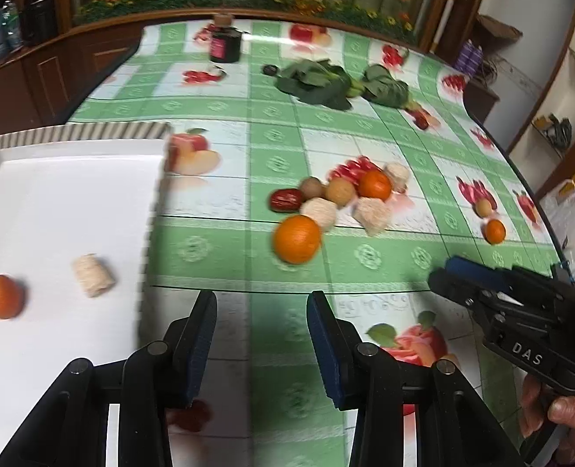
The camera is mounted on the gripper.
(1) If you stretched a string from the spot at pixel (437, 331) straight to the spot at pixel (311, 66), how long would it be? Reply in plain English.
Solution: A straight line from the spot at pixel (437, 331) to the spot at pixel (311, 66) would be 36.1 cm long.
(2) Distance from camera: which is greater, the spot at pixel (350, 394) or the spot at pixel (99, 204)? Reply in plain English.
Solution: Comparing how far the spot at pixel (350, 394) and the spot at pixel (99, 204) are from the camera, the farther is the spot at pixel (99, 204).
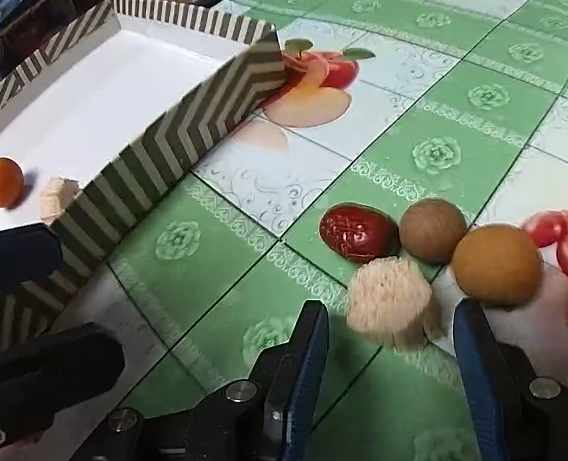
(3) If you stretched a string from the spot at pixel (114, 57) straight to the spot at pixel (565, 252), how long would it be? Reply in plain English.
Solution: A straight line from the spot at pixel (114, 57) to the spot at pixel (565, 252) would be 34.0 cm long.
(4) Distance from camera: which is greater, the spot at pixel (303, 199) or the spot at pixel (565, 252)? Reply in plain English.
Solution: Comparing how far the spot at pixel (303, 199) and the spot at pixel (565, 252) are from the camera, the farther is the spot at pixel (303, 199).
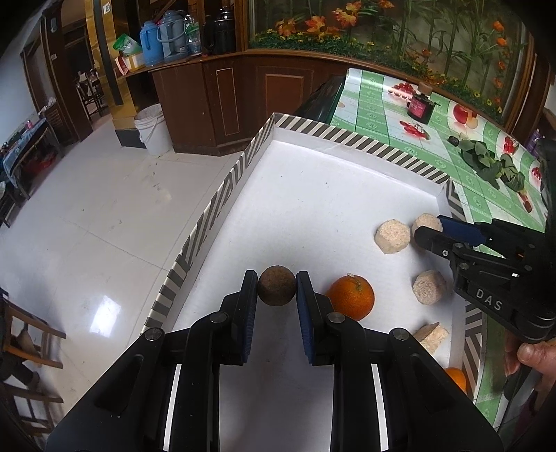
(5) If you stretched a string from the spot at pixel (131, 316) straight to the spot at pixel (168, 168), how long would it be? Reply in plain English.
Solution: A straight line from the spot at pixel (131, 316) to the spot at pixel (168, 168) would be 106.1 cm long.
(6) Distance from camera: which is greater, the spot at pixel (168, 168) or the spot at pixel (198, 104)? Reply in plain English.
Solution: Comparing how far the spot at pixel (168, 168) and the spot at pixel (198, 104) are from the camera, the farther is the spot at pixel (168, 168).
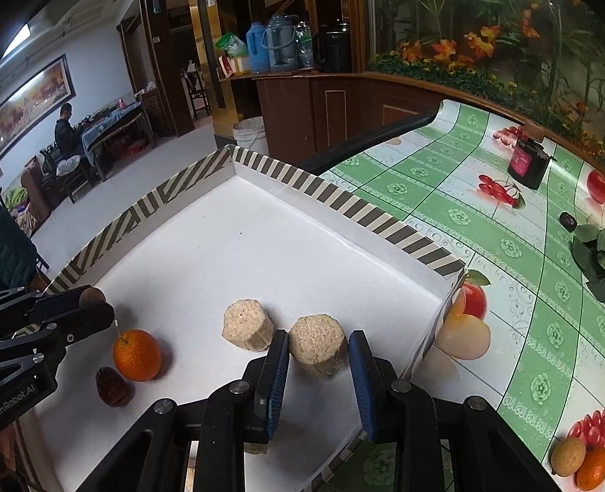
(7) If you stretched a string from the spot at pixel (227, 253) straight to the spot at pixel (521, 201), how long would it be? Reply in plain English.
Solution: A straight line from the spot at pixel (227, 253) to the spot at pixel (521, 201) would be 33.2 cm long.
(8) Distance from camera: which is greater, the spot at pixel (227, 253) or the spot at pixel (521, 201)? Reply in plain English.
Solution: Comparing how far the spot at pixel (227, 253) and the spot at pixel (521, 201) are from the camera, the farther is the spot at pixel (521, 201).
